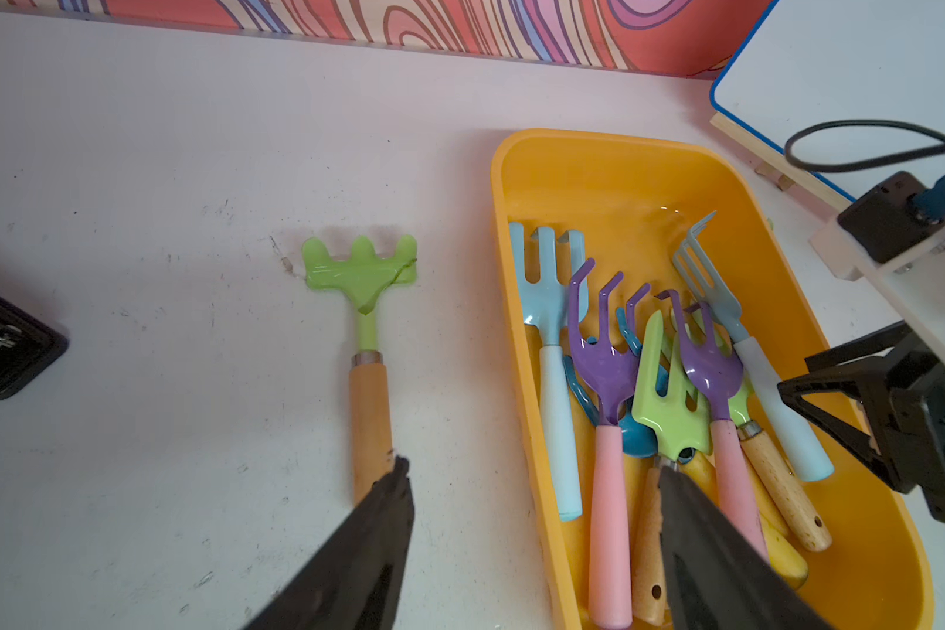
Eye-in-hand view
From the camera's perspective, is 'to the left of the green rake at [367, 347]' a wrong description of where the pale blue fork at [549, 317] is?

Yes

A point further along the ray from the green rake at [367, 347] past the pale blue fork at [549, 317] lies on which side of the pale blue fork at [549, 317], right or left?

Right

